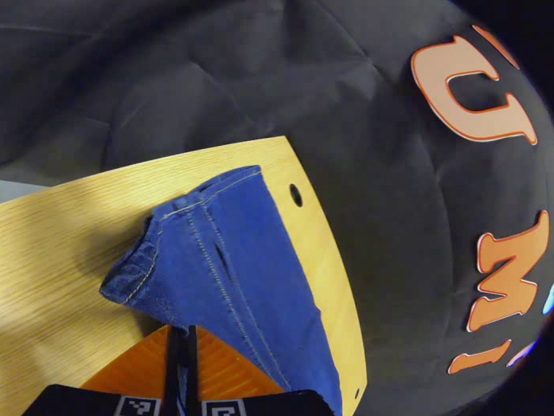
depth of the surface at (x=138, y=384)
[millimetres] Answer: ~61mm
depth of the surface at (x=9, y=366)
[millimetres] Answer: ~59mm
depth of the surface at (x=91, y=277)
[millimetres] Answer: ~146mm
